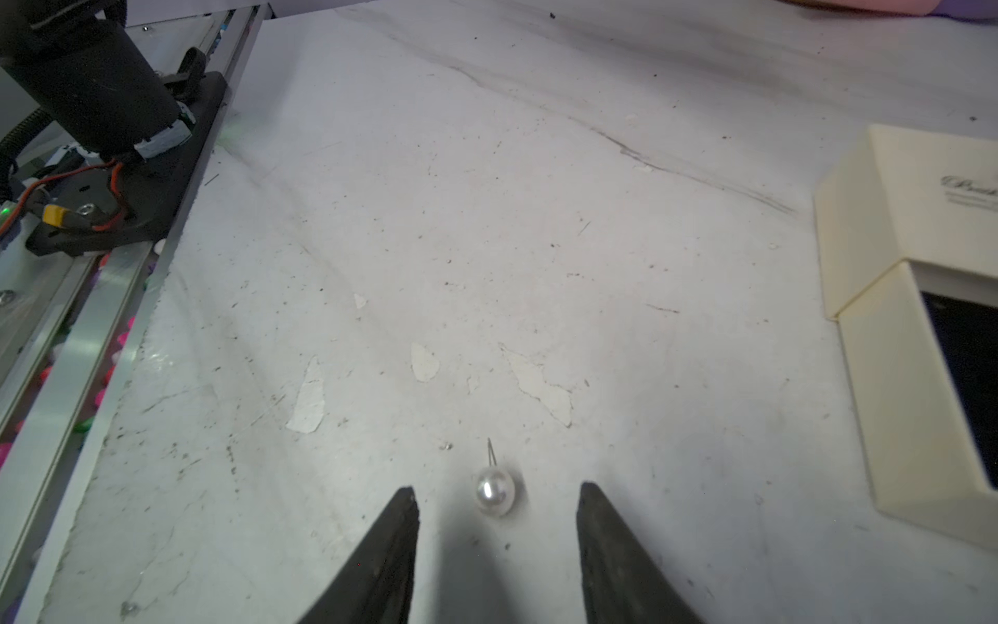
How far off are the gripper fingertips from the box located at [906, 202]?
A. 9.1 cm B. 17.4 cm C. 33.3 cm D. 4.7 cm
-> B.
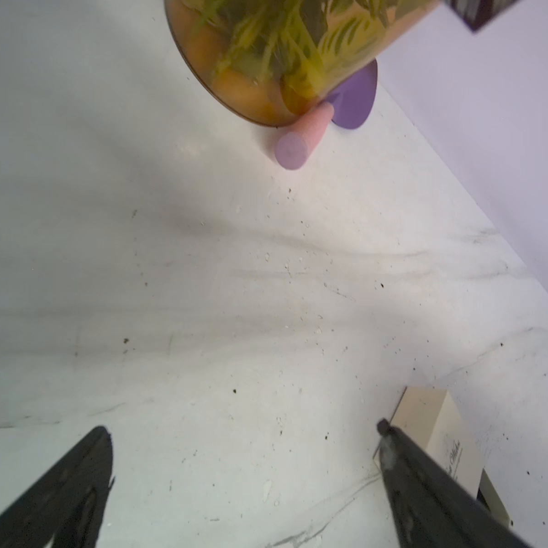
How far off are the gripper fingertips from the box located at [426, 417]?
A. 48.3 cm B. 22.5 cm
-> B.
